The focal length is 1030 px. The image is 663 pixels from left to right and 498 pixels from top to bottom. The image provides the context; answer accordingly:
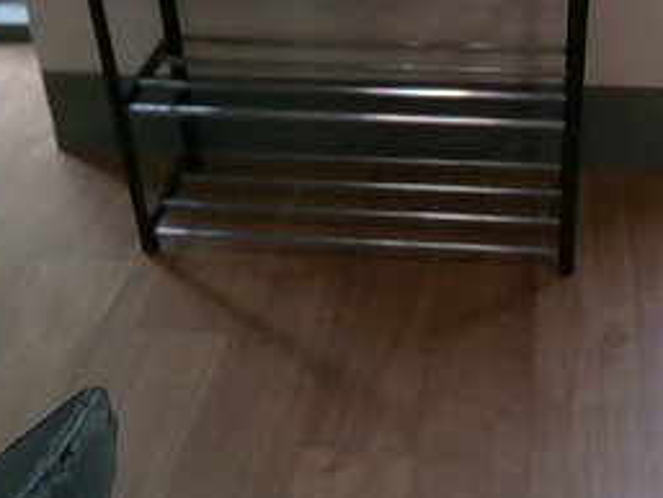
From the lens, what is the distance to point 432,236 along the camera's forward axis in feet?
4.067

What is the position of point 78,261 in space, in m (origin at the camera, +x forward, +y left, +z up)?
(1.250, 0.292, -0.013)

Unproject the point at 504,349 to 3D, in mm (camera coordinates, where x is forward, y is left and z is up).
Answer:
(1062, -180, -104)

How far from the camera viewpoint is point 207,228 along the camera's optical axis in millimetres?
1281

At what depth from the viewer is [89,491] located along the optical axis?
0.095m

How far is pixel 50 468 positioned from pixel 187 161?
4.266 ft

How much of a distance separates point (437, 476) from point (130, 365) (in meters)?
0.352

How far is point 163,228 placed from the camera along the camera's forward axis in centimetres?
129.3

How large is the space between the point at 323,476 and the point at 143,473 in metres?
0.165

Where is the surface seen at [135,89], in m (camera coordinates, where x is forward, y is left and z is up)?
(1.312, 0.241, 0.201)

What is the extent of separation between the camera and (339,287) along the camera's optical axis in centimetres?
116.9

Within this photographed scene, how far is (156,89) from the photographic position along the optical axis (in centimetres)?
135.2

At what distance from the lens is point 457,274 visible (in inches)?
46.01

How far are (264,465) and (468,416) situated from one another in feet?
0.644

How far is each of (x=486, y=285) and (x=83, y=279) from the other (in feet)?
1.508

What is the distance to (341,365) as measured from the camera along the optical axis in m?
1.066

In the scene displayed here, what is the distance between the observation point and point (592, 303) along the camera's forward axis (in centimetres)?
110.7
